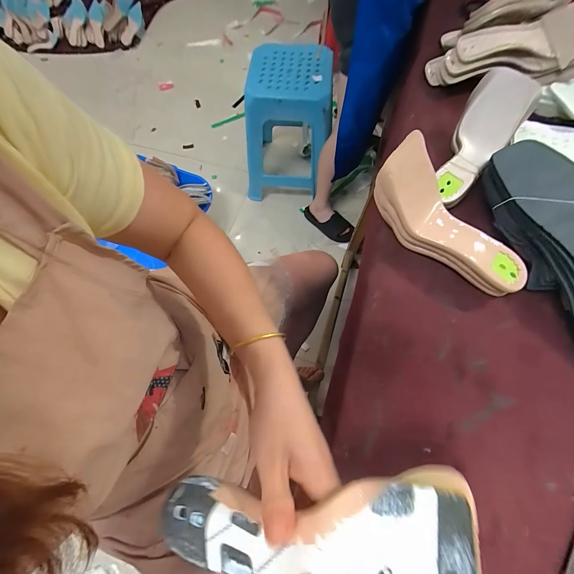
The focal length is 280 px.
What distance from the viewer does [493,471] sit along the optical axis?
1.043 feet

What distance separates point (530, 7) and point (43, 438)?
2.807 ft

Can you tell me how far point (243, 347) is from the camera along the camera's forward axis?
0.835ft

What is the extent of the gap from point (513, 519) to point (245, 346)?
0.35 m

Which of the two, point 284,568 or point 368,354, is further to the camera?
point 368,354

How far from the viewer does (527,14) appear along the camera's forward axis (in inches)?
18.95

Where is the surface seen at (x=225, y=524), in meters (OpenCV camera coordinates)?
(-0.047, 0.182, 0.212)

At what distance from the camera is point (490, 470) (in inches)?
12.55

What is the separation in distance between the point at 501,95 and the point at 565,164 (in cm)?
14.3

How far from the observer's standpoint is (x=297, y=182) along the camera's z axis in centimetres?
120.2

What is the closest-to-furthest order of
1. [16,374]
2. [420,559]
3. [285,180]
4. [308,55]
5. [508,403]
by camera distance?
[16,374], [420,559], [508,403], [308,55], [285,180]

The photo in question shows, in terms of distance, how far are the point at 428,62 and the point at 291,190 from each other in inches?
31.77

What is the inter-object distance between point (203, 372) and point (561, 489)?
1.431 feet

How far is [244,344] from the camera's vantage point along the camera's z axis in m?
0.25

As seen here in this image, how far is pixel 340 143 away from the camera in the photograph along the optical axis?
0.98m

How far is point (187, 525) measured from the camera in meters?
0.22

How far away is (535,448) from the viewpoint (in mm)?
329

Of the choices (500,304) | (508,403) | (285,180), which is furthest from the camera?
(285,180)

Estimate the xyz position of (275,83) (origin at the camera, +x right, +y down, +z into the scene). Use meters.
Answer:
(-0.038, -0.687, 0.934)

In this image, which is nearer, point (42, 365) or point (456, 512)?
point (42, 365)

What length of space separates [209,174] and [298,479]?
1.37 metres

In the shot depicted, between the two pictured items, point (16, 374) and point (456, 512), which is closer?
point (16, 374)

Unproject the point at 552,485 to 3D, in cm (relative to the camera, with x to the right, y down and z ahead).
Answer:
(30.1, 22.5, 31.3)
